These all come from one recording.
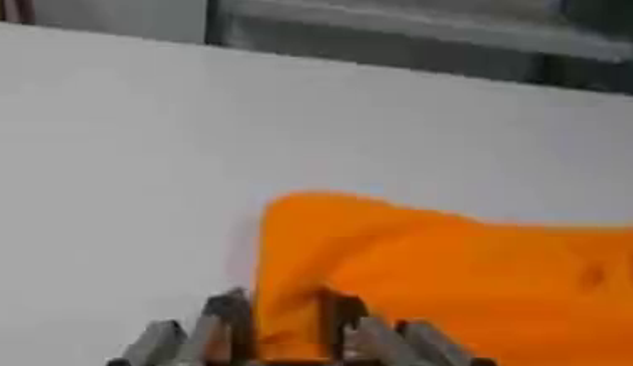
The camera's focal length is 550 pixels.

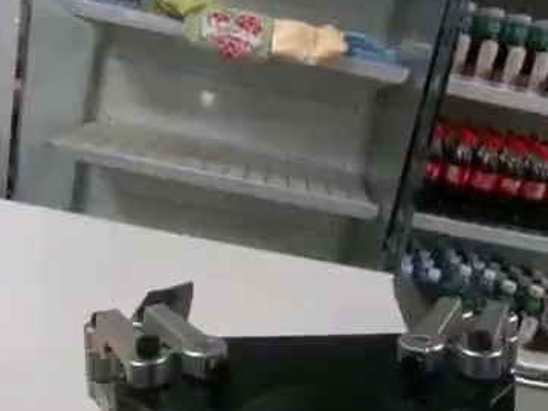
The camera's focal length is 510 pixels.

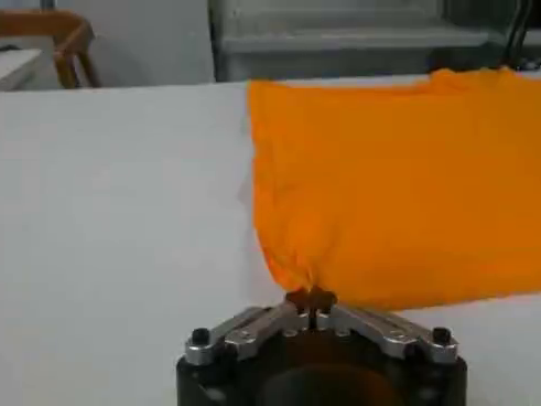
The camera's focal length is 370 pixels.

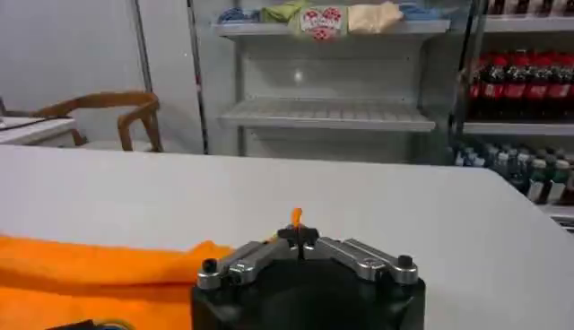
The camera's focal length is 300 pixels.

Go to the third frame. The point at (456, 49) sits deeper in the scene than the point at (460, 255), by 44 inches.
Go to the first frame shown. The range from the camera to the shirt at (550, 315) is 10 inches.
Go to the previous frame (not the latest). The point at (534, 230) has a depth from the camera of 11 inches.
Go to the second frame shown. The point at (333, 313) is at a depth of 23 inches.
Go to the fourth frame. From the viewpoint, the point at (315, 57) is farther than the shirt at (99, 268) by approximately 45 inches.
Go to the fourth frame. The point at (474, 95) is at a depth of 43 inches.
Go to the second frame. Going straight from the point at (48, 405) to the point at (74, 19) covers 50 inches.
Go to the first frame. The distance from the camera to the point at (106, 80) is 17 inches.
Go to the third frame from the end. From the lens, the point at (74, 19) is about 54 inches away.
